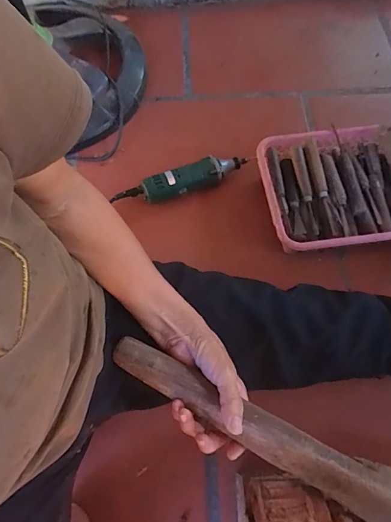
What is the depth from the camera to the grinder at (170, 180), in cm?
72.6
